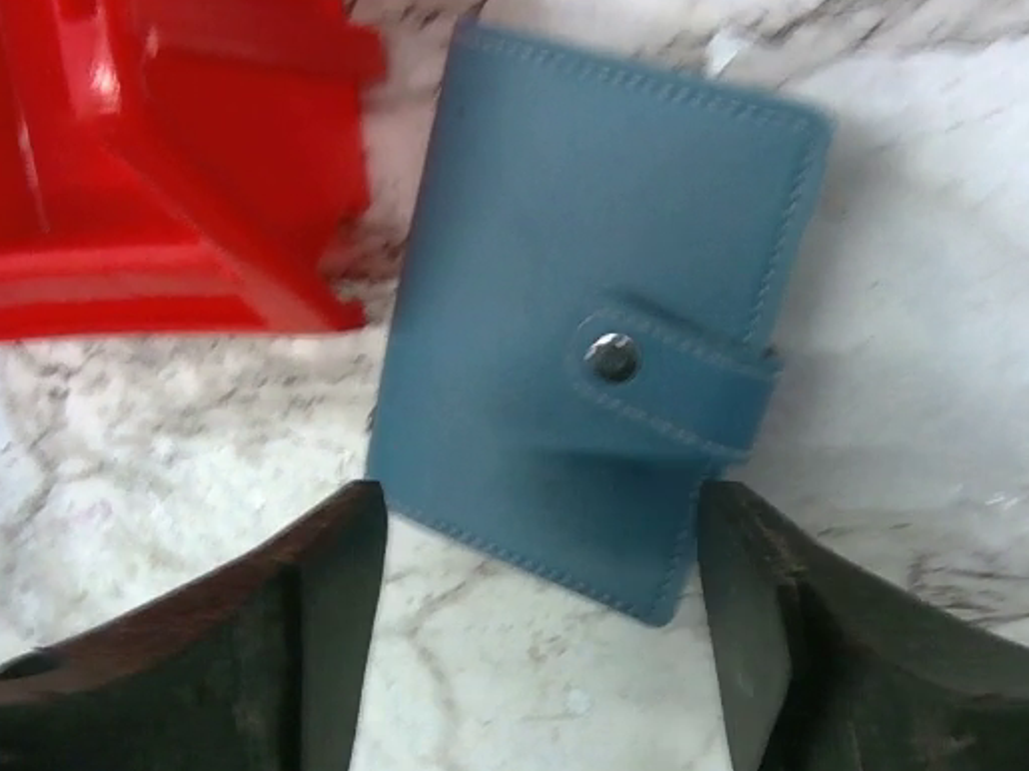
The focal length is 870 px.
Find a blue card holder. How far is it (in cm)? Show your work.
Position in the image: (622, 174)
Edges: (531, 572), (647, 66)
Span in pixels = √((647 − 531)² + (572 − 66)²) = 519 px
True span ≈ 9.9 cm
Distance = focal length × true span / span in pixels = 870 × 9.9 / 519 = 16.6 cm
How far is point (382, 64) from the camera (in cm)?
18.5
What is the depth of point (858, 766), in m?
0.076
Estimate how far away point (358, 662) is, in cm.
13.4
